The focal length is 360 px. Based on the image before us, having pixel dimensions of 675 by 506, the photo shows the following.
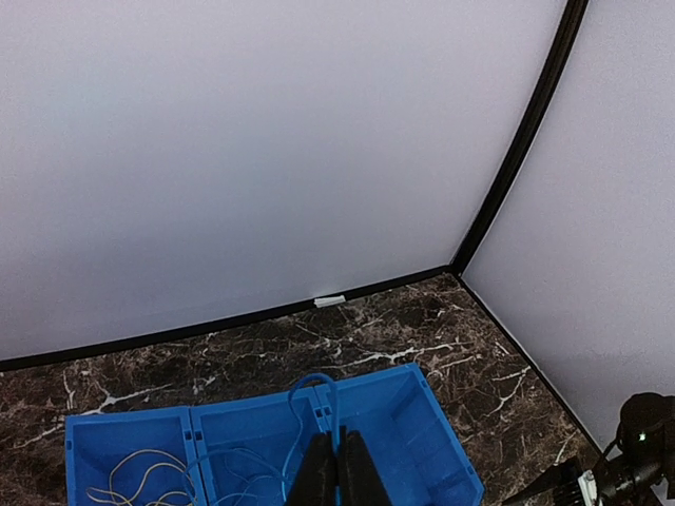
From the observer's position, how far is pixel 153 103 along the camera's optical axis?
34.4cm

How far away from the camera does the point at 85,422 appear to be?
31.1cm

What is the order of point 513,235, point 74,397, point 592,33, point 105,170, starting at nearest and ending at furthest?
point 105,170
point 74,397
point 592,33
point 513,235

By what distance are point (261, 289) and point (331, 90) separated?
354mm

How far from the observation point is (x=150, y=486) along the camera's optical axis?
14.19 inches

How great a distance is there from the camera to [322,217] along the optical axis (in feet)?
1.903

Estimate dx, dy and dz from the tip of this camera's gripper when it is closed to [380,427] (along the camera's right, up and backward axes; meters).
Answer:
(0.076, -0.209, -0.413)

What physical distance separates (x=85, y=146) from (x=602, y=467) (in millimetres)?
695

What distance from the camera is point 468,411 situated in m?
0.554

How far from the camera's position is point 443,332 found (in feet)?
2.242

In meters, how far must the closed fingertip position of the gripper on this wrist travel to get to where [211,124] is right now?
0.393

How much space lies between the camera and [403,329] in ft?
2.207

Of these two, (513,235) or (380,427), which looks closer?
(380,427)

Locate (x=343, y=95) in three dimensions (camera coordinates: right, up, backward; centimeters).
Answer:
(2.0, 21.1, -44.9)

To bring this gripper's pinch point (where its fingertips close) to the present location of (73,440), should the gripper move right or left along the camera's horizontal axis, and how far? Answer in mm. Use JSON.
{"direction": "left", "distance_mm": 282}

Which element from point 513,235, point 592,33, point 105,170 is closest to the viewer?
point 105,170

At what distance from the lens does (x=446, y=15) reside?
42.0cm

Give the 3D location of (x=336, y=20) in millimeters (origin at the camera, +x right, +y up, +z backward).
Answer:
(10, 280, -371)

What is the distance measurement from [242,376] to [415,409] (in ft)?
0.870

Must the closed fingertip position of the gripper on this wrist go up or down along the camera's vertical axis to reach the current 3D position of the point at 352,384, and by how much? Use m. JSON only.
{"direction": "down", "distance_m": 0.109}

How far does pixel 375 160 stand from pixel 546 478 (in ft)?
1.651

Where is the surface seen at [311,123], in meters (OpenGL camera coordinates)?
(-0.022, 0.173, -0.458)

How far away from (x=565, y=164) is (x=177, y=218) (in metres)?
0.700

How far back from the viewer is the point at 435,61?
0.470 meters

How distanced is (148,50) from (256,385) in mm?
476

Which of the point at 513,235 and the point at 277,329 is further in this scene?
the point at 513,235

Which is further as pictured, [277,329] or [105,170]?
[277,329]
